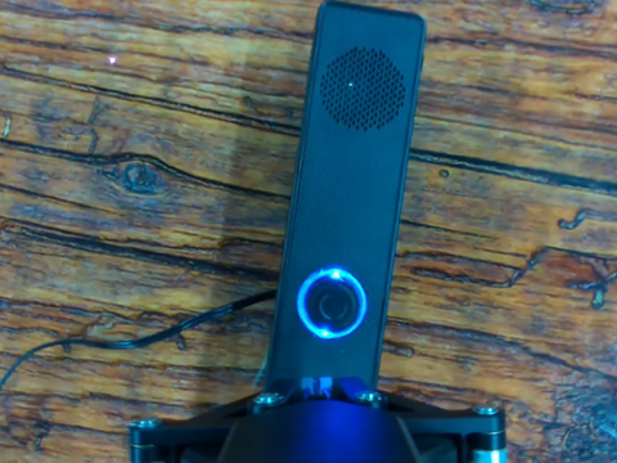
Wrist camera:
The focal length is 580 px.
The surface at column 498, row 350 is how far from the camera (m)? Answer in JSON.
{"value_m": 0.354}

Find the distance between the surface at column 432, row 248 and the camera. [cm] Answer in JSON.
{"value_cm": 35.9}

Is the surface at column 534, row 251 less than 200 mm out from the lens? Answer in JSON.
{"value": false}

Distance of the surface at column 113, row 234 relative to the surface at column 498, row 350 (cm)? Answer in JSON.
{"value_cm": 25.1}

